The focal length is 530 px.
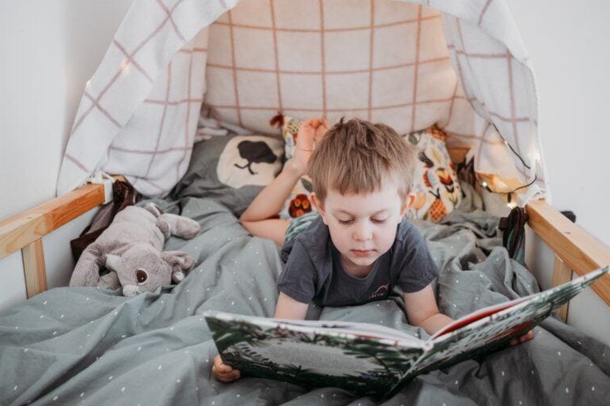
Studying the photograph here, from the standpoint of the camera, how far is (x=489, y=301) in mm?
979

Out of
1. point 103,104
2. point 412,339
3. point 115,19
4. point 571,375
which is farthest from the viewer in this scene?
point 115,19

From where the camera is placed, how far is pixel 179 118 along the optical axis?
5.16 feet

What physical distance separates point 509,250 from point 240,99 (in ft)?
3.10

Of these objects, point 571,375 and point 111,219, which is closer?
point 571,375

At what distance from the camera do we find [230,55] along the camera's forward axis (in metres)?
1.66

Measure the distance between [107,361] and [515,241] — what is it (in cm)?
86

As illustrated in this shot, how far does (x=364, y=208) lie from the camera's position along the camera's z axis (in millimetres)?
859

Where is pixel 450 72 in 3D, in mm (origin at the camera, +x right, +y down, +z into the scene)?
(440, -397, 1623)

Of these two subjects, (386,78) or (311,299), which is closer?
(311,299)

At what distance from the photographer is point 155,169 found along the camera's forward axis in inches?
59.7

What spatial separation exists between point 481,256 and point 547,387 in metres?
0.48

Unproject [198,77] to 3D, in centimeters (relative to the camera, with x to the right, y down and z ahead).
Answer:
(-32, -37, 159)

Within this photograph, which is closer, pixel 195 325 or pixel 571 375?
pixel 571 375

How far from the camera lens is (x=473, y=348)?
78 cm

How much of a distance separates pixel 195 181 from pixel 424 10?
843mm

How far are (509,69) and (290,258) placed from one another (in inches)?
25.9

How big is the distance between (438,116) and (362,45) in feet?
1.07

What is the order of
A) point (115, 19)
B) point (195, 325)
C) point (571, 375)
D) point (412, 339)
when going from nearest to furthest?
point (412, 339)
point (571, 375)
point (195, 325)
point (115, 19)

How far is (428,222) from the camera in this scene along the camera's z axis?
1.47m

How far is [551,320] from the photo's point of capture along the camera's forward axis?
3.05 feet

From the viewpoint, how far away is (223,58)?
1.67 meters

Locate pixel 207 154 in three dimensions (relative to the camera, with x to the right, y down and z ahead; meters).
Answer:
(-0.30, -0.15, 1.66)
